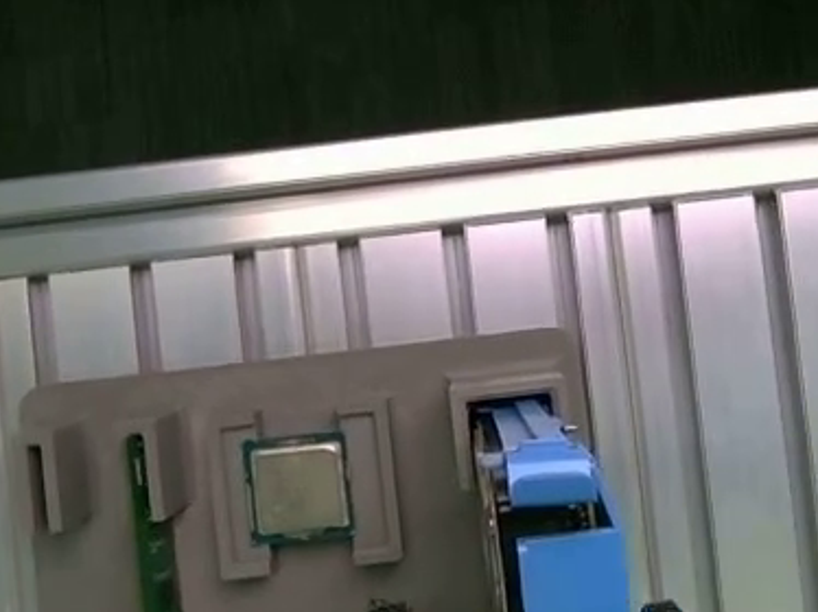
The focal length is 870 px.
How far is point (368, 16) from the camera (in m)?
1.140
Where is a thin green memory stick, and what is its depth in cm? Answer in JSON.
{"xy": [160, 597], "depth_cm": 29.9}
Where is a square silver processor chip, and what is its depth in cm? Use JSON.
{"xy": [300, 490], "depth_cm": 30.3}
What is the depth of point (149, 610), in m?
0.294
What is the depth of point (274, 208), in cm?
32.7
